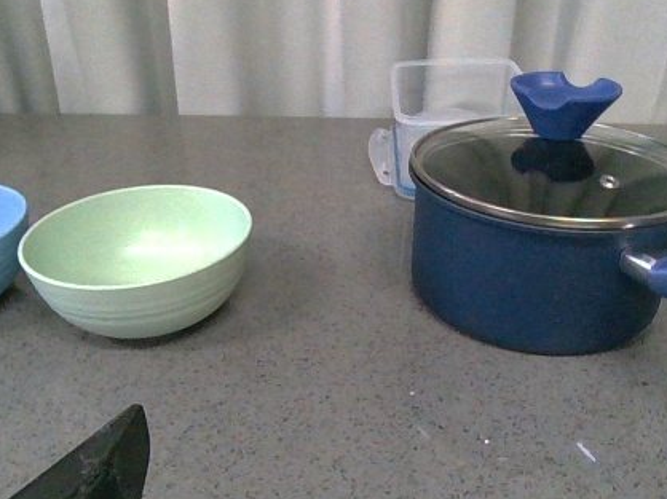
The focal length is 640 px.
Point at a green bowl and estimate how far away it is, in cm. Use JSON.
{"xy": [133, 263], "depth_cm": 42.2}
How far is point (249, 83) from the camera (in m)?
0.761
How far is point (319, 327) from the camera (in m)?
0.383
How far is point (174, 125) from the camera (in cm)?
73.2
